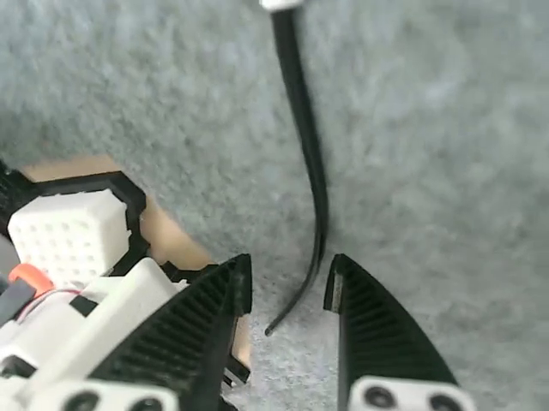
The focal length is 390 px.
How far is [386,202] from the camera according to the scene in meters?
0.117

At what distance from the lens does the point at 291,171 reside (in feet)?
0.407

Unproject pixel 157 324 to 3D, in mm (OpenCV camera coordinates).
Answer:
(-28, 30, 95)

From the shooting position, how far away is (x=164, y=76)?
11.9cm

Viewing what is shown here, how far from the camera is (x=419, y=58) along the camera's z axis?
3.65 inches

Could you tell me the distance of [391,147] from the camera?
107 millimetres

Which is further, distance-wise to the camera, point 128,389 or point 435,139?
point 435,139

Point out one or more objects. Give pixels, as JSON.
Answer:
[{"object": "black cord", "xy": [300, 110]}]

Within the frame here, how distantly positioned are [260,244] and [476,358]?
0.089 metres

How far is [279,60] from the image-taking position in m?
0.104

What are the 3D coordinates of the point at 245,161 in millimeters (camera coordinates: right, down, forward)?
(-8, -13, 128)

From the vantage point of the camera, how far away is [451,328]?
0.451 ft

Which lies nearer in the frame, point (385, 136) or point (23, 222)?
point (385, 136)

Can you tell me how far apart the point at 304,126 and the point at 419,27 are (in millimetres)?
37

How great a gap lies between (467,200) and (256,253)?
0.248 ft

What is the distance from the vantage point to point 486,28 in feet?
0.280

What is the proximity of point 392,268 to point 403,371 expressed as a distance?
0.169ft
